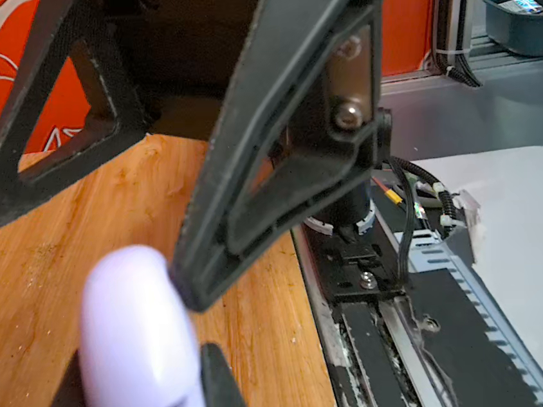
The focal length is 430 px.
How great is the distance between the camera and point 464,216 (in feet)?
1.597

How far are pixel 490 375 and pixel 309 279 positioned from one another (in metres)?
0.133

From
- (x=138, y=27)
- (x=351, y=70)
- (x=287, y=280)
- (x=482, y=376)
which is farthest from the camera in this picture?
(x=287, y=280)

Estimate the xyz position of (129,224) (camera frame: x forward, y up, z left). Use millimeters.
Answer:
(497, -25, 165)

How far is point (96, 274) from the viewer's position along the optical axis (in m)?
0.080

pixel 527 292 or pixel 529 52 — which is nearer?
pixel 527 292

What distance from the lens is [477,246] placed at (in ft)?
1.496

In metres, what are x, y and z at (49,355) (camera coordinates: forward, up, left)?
(0.366, -0.127, 0.192)

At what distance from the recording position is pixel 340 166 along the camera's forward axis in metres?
0.132

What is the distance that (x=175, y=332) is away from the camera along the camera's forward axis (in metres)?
0.076

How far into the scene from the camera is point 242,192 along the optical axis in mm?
93

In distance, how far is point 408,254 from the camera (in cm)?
43.9

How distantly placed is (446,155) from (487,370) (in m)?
0.262

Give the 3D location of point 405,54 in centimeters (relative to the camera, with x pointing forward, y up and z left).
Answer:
(74.6, 22.4, -20.3)

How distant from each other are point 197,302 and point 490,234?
1.409 ft

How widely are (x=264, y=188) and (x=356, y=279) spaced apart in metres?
0.317

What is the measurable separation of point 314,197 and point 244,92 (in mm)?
42

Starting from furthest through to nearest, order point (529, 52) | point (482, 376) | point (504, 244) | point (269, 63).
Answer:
point (529, 52) → point (504, 244) → point (482, 376) → point (269, 63)

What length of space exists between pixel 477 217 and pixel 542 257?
5.2 centimetres

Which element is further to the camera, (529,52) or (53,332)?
(529,52)

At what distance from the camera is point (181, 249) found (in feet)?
0.272

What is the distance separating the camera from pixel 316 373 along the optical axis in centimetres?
36.1

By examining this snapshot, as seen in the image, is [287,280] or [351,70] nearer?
[351,70]
